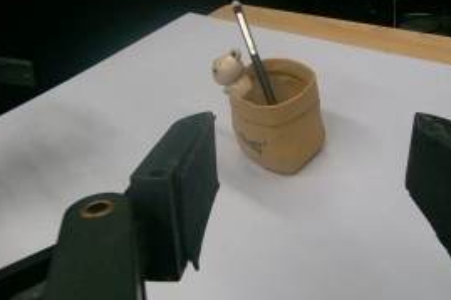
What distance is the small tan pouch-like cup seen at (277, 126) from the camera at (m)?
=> Roughly 0.285 m.
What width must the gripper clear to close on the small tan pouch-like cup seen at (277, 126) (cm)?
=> Roughly 7.4 cm.
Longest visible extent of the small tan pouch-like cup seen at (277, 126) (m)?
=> Roughly 0.104 m.
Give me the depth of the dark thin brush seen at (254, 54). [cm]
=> Roughly 32.3 cm.
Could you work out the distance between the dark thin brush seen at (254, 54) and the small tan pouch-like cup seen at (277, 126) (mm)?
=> Roughly 77 mm.
